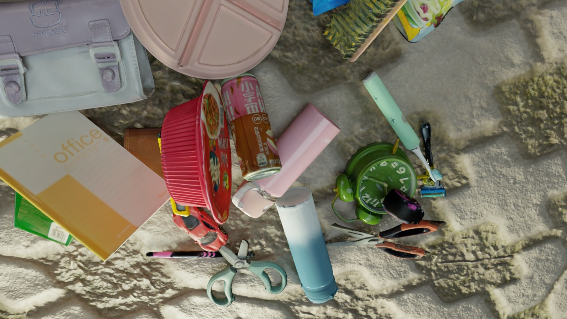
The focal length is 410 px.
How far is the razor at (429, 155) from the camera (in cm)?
70.0
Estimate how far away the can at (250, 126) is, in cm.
58.4
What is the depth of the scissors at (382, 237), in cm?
72.2
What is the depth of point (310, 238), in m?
0.677
